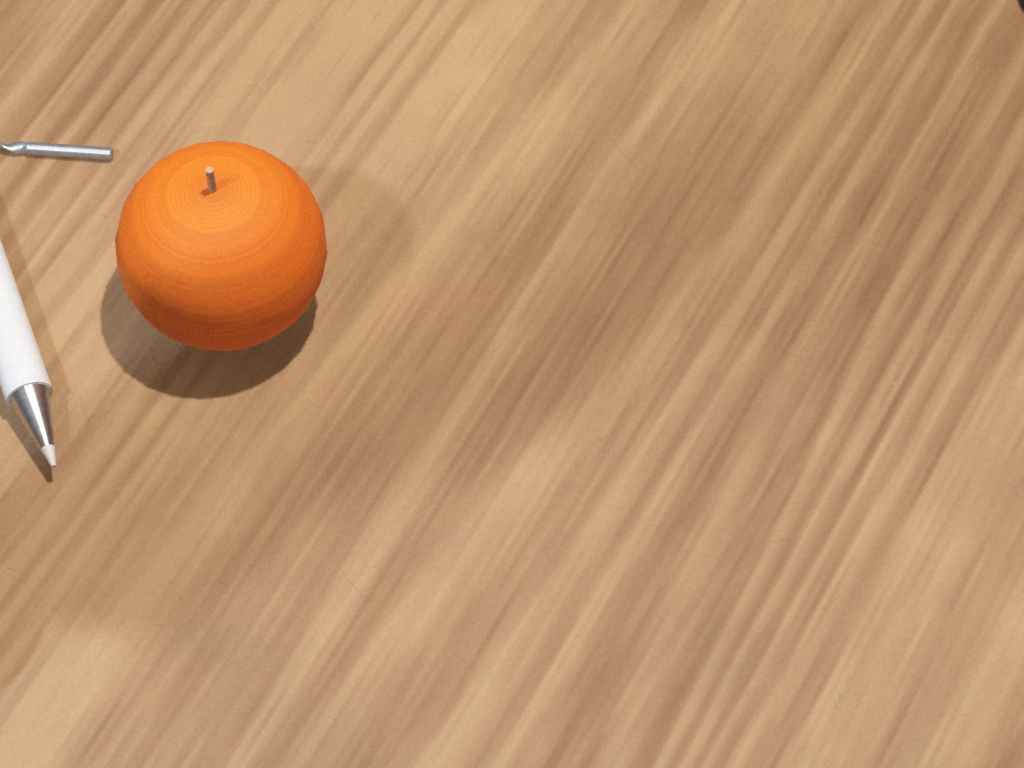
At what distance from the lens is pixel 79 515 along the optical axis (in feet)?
2.979

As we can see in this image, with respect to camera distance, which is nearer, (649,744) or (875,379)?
(649,744)

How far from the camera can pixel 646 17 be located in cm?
100.8

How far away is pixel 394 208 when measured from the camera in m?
0.967

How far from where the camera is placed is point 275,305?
905 mm

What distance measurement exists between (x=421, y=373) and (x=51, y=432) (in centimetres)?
11.6

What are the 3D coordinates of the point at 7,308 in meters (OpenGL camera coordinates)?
(-0.157, 0.023, -0.930)

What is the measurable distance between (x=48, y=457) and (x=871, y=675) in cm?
25.6

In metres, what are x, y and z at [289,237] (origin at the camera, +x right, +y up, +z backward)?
(-0.067, 0.044, -0.901)

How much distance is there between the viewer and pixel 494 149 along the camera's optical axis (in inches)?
38.57

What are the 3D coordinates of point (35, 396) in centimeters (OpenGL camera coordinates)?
(-14.6, -0.4, -91.5)

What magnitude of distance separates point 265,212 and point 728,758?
0.213 metres

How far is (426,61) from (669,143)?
3.43 inches

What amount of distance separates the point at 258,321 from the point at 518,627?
0.399ft

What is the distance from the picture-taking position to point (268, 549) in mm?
901

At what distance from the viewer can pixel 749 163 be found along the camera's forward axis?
0.976 m

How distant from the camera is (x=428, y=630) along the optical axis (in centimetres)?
88.6

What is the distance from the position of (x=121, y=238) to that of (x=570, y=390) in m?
0.146

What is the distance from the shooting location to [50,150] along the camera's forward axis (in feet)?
3.202
